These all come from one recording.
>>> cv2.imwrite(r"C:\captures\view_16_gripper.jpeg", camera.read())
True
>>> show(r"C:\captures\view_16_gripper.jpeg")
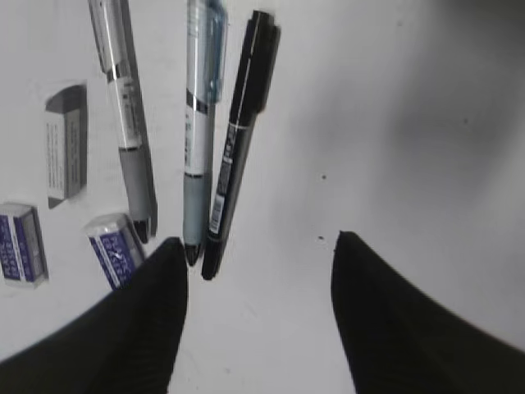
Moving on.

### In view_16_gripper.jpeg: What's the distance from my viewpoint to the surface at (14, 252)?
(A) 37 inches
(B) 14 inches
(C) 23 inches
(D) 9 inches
D

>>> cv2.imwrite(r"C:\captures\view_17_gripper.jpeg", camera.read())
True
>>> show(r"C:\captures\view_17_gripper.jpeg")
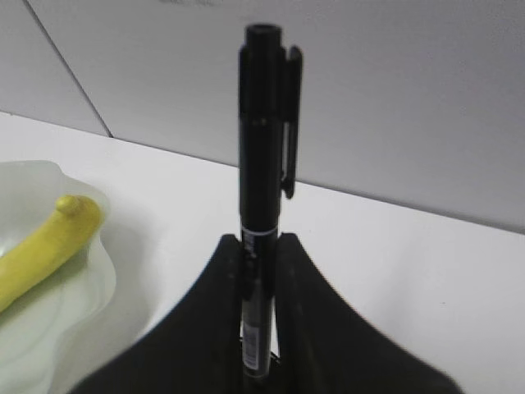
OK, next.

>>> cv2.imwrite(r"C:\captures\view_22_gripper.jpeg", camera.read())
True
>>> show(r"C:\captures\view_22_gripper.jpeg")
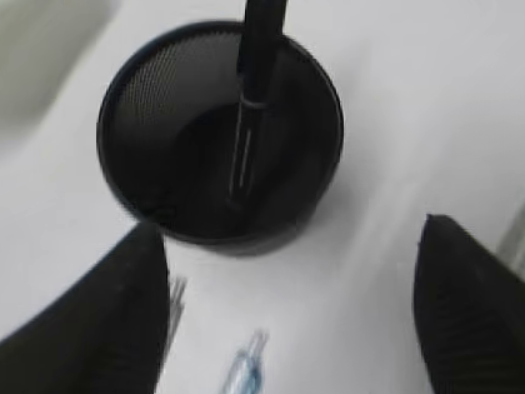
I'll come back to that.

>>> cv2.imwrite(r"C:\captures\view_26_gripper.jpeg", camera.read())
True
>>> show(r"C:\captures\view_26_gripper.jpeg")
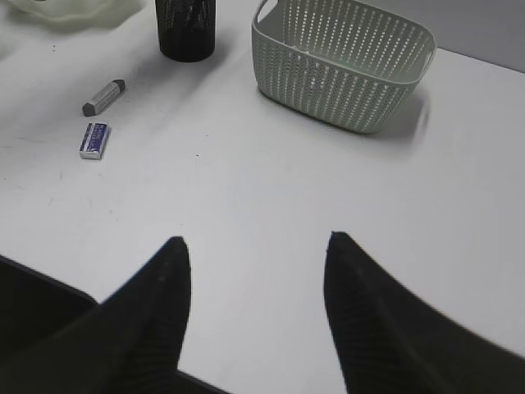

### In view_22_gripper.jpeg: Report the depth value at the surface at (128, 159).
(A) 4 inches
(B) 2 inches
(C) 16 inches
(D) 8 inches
D

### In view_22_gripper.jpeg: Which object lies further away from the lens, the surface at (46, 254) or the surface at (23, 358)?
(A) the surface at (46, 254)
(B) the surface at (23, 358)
A

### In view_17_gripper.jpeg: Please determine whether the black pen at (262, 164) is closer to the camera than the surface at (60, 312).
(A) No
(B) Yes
B

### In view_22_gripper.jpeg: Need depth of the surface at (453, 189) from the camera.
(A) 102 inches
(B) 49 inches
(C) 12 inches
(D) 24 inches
C

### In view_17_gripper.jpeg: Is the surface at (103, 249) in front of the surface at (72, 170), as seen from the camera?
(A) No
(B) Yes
B

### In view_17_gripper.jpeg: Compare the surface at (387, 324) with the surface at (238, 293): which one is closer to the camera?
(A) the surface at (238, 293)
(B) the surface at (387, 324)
A

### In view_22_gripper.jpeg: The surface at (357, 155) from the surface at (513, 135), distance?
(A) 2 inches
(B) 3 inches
B

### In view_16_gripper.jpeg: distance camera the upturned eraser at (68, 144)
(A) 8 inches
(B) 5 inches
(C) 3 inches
A

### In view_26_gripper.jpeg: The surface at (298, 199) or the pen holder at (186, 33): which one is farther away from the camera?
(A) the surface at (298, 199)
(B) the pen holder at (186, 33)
B

